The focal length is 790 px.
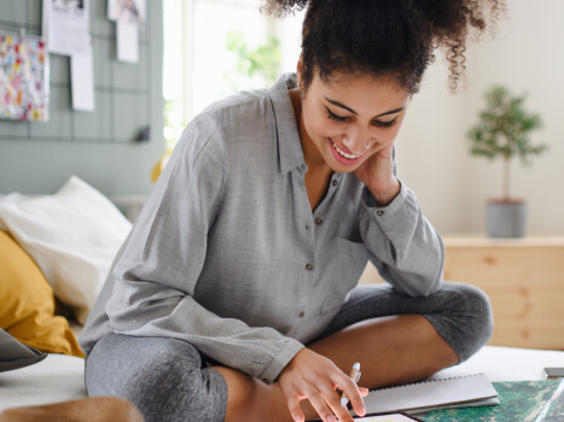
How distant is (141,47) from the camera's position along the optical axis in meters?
2.33

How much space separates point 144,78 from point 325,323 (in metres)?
1.26

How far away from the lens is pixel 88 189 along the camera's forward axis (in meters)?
2.06

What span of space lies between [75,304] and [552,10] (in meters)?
2.60

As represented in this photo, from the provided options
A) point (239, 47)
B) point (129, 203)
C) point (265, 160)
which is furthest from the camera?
point (239, 47)

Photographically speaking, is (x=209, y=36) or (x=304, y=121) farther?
(x=209, y=36)

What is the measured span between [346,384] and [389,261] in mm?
419

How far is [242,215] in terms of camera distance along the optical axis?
1156mm

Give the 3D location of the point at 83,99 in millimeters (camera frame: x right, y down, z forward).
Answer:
(-535, -303, 2179)

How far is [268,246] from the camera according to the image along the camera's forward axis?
118cm

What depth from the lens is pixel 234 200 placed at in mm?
1145

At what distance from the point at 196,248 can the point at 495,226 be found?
2.29 metres

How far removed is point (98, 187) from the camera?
2.26 metres

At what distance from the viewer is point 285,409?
1.10 m

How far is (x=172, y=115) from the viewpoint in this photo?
3.29 metres

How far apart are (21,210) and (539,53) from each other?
2.53 metres

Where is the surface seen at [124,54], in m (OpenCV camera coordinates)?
(-0.45, -0.45, 2.28)

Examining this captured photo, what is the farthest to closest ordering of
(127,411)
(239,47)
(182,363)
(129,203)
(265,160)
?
(239,47) → (129,203) → (265,160) → (182,363) → (127,411)

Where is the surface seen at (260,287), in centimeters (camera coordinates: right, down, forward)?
(-3, 11, 118)

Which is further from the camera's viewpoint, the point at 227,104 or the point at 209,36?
the point at 209,36

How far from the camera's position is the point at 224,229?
1.15m

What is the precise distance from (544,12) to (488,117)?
2.18 ft
